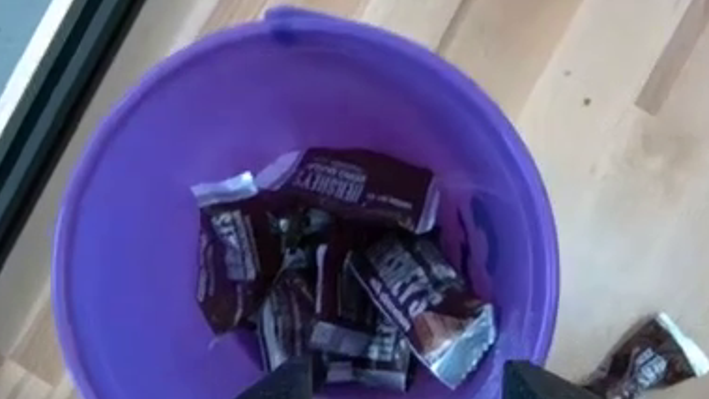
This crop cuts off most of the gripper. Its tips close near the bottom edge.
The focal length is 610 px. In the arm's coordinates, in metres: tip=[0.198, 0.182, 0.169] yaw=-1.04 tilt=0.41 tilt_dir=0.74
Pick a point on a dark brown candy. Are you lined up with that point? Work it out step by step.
Dark brown candy: at (406, 274)
Going straight down, the gripper lands at: (412, 348)
Gap right in the picture: about -0.002 m
Gap up in the picture: about 0.027 m
Picture right, in the arm's axes = (cos(yaw), sin(yaw)) = (cos(-1.04), sin(-1.04)) = (0.506, -0.862)
Picture up, in the arm's axes = (-sin(yaw), cos(yaw)) = (0.862, 0.506)
Move = gap right * picture right + gap up * picture up = -0.002 * (0.506, -0.862) + 0.027 * (0.862, 0.506) = (0.022, 0.015) m
Target = tip + move = (0.198, 0.182) + (0.022, 0.015) = (0.220, 0.197) m
Distance to move = sqrt(0.022^2 + 0.015^2) = 0.027 m
Lined up (within 0.02 m)? 0.027 >= 0.02, so no
